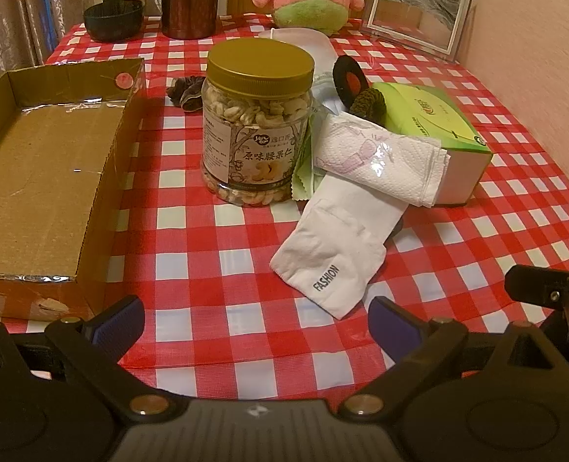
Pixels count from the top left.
> Distance of the point at 238,212 from the lens? (Unit: cm) Reply in plain English.
The camera sees the point at 238,212 at a depth of 34.9 centimeters.
> Depth to the point at 478,229, please. (Unit: cm) Reply in plain English.
Looking through the camera, the point at 478,229 is about 36.6 centimeters away.
> Which is farther from the spot the photo was taken from, the point at 40,61 or the point at 68,187? Reply in plain English.
In terms of distance to the camera, between the point at 40,61 and the point at 68,187 the larger belongs to the point at 40,61.
> How far away from the viewer does the point at 442,102 sit? (Unit: cm) Reply in plain English.
The z-distance from the camera to the point at 442,102 is 37.1 centimeters.
> Looking at this photo, is the point at 50,136 or the point at 336,317 farther from where the picture was taken? Reply in plain English.
Of the point at 50,136 and the point at 336,317, the camera is farther from the point at 50,136.
> Find the real distance, not the image one, between the point at 442,102 and the point at 40,61. (Unit: cm) Reply in plain English.
distance from the point at 442,102 to the point at 40,61 is roughly 181.5 centimeters
